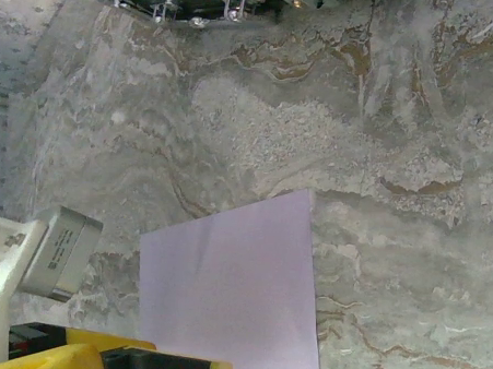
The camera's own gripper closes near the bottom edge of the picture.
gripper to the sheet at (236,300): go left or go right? Left
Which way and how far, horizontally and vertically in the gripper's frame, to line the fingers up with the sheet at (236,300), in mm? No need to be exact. 46 mm left / 99 mm down
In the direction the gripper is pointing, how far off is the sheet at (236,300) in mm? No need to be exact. 147 mm
